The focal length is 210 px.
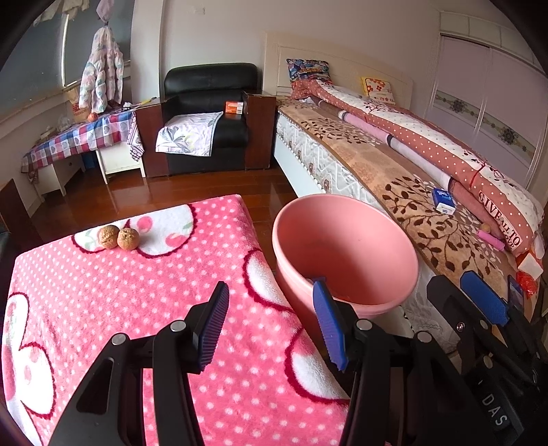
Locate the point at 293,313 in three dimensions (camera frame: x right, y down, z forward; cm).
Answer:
(2.5, 9.2, 22.8)

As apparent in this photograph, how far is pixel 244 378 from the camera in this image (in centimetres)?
17.1

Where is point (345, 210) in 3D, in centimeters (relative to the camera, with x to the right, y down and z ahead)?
(13.4, -4.0, 37.0)

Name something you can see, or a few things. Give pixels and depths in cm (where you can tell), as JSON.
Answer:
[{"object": "pink plastic bucket", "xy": [346, 247], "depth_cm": 41.3}, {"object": "checked side table", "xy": [78, 137]}, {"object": "black armchair", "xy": [212, 84], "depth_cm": 136.8}, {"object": "pink polka-dot cloth", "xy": [102, 291], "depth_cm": 21.1}]

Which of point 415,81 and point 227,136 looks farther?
point 415,81

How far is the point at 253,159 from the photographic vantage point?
1.411m

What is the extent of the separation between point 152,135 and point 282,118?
0.847m

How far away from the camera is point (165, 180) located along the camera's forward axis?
4.406ft

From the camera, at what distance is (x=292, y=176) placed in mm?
1145

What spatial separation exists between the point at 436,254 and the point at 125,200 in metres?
1.586

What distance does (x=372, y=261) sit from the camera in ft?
1.228

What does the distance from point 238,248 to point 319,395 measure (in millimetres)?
207

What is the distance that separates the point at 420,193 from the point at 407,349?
1.787 feet

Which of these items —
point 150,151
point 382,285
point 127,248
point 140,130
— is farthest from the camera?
point 150,151

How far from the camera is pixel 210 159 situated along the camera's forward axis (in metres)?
1.326

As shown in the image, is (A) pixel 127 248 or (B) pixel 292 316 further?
(A) pixel 127 248

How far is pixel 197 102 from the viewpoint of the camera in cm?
136.1

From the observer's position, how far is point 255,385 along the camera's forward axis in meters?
0.166
